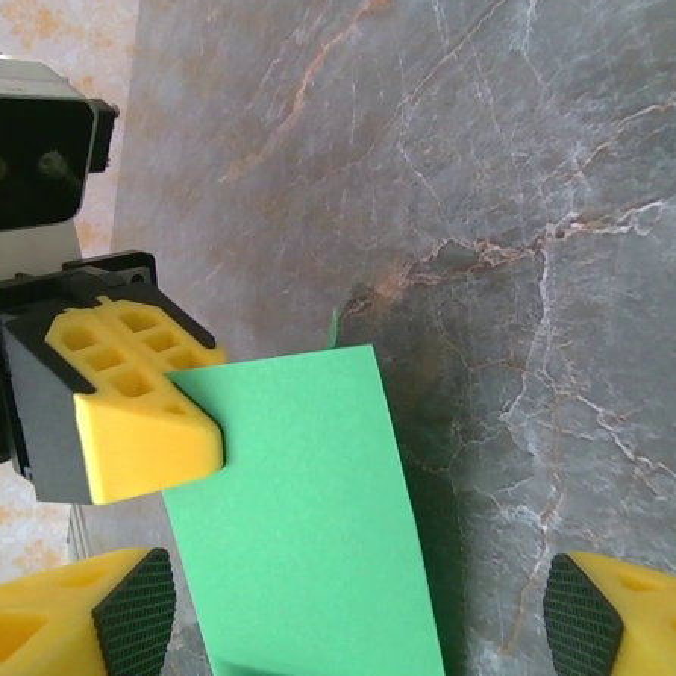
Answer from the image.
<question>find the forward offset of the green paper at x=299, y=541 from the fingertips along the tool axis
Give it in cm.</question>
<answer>Roughly 5 centimeters.</answer>
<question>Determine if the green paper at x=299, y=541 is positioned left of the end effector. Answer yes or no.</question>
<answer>yes</answer>
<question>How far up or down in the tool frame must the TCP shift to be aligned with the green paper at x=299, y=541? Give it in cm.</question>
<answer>Down by 4 centimeters.</answer>
